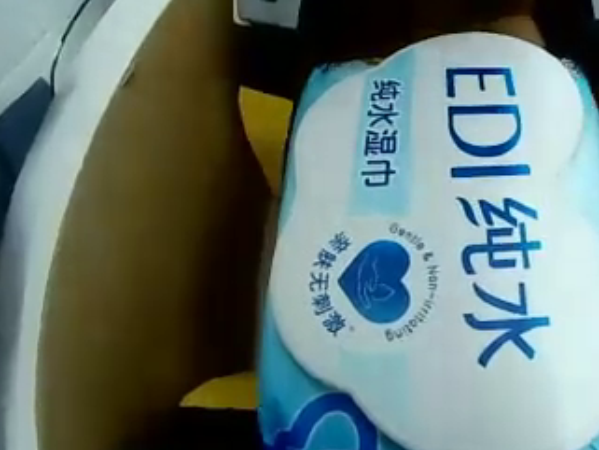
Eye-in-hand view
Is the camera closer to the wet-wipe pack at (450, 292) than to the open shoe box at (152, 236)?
Yes

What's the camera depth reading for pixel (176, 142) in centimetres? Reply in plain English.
Approximately 11.1 centimetres.

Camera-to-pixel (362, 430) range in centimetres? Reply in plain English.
Pixel (362, 430) sits about 6.8 centimetres away.

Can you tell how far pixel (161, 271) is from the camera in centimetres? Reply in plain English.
10.3 centimetres from the camera.

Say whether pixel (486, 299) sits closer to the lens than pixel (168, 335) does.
Yes

